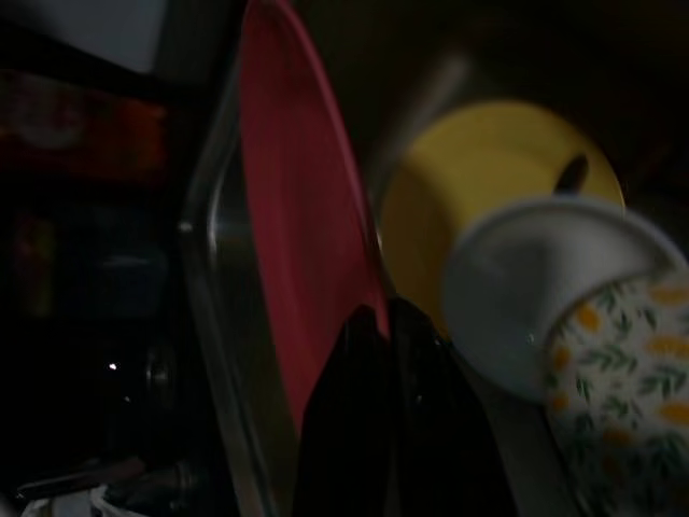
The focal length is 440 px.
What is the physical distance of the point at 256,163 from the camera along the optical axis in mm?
234

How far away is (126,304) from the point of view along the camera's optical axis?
494mm

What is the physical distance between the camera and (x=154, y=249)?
1.676 ft

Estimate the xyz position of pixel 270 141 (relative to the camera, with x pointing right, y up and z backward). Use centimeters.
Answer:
(-3.9, 5.7, -21.6)

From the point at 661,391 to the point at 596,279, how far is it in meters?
0.075

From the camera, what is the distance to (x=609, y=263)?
0.277m

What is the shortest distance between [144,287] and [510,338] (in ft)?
1.292

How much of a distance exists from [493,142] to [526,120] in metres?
0.030

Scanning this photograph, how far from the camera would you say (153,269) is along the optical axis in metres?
0.502

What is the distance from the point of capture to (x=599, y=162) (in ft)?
0.995

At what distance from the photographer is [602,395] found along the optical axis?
0.257 metres

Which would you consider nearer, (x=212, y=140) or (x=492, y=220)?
(x=492, y=220)

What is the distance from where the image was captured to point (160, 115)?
510mm

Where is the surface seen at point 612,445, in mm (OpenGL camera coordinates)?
(150, -108, -252)

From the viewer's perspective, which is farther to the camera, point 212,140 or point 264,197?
point 212,140

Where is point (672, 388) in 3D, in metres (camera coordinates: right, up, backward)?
(0.169, -0.069, -0.231)

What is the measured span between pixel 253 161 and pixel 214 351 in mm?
266

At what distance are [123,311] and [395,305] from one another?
485 millimetres

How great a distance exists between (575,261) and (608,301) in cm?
3.5

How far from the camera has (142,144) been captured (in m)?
0.499

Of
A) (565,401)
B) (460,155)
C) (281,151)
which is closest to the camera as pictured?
(281,151)

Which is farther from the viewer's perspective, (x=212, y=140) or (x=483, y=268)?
(x=212, y=140)

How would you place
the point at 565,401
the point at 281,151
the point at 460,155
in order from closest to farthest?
1. the point at 281,151
2. the point at 565,401
3. the point at 460,155
